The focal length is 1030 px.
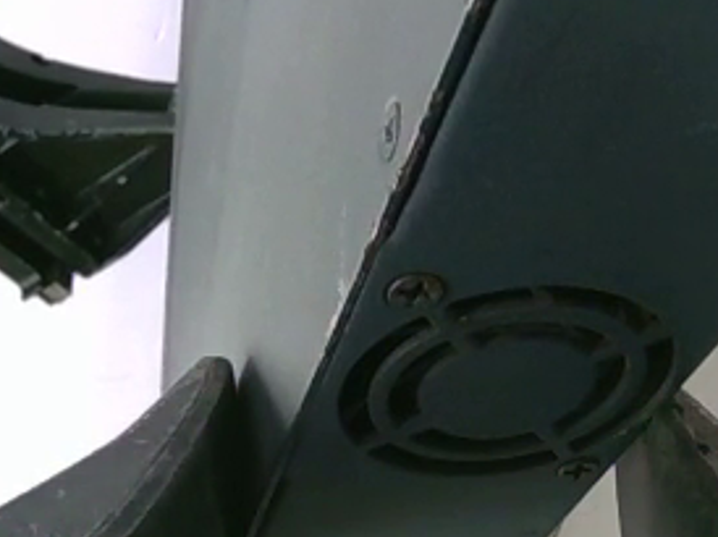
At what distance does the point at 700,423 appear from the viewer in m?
0.113

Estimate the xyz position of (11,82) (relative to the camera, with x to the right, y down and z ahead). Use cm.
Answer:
(-12.7, -6.9, 39.3)

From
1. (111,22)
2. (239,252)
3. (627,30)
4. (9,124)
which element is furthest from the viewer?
(111,22)

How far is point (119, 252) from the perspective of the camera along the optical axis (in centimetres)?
41.7

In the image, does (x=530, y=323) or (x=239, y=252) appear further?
(x=239, y=252)

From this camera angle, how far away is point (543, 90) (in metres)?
0.077

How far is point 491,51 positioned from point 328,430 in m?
0.054

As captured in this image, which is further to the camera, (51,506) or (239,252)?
(239,252)

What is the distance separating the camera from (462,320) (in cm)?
10.0

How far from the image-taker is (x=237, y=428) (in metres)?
0.131

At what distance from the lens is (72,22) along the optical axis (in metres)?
0.941

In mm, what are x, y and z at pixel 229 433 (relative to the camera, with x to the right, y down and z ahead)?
(-15, 20, 126)

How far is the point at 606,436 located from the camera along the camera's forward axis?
0.398ft

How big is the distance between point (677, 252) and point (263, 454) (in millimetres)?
57

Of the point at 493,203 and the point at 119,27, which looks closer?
the point at 493,203

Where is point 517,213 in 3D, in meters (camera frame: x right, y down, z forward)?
(0.014, -0.005, 0.088)

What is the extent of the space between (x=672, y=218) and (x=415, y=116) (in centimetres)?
2.6

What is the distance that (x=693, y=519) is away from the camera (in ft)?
0.323

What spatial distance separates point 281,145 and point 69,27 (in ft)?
2.821

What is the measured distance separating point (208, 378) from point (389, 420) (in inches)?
1.17

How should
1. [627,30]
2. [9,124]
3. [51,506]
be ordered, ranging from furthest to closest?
[9,124]
[51,506]
[627,30]

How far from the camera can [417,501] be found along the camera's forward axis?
0.427ft
